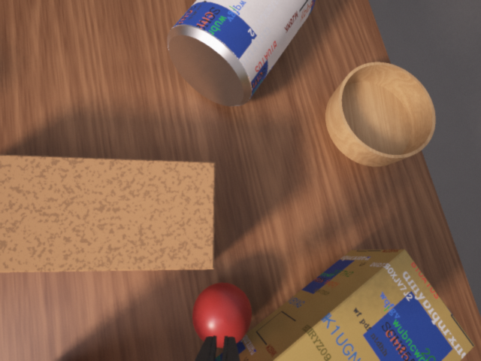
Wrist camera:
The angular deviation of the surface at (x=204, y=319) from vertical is 51 deg.
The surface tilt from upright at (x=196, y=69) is 0 deg.
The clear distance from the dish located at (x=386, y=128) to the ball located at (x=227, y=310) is 14.4cm.
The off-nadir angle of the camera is 16 deg.
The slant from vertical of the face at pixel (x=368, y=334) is 90 deg.
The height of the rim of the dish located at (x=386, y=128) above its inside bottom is 2.6cm.
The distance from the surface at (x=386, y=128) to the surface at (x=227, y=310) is 21.2cm.
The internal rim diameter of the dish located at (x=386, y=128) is 8.2cm.
